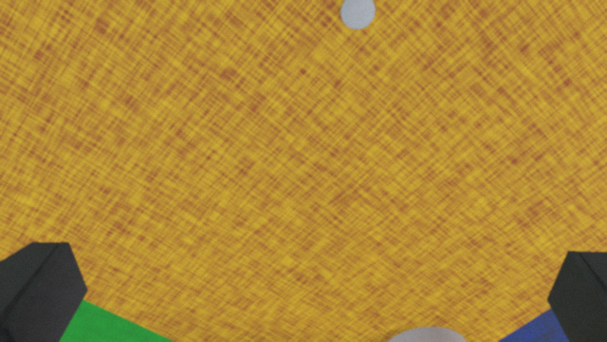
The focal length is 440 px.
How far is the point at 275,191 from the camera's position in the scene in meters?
0.317

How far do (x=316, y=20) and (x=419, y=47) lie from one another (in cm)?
6.5

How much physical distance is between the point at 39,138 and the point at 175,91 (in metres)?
0.097

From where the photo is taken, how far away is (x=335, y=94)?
28.0cm

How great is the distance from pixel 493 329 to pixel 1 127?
42.8cm

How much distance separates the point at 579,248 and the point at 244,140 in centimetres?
28.7

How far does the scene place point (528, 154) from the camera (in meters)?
0.311

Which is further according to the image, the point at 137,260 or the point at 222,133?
the point at 137,260

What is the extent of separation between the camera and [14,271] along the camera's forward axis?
0.088 m

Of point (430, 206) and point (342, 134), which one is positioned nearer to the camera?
point (342, 134)

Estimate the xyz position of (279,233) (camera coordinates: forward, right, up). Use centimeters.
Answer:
(33.7, -1.8, -4.7)

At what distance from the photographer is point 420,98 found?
0.285m

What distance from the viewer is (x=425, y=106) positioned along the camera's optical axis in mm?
288

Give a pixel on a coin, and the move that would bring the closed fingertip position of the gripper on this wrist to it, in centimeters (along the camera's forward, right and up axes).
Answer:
(358, 13), offset (15.4, 2.9, 11.3)

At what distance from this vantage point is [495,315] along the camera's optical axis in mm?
399

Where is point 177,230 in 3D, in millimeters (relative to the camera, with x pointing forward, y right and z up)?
(330, -94, -44)

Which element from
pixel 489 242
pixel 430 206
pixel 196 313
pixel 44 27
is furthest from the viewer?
pixel 196 313

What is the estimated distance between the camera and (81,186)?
1.005 ft
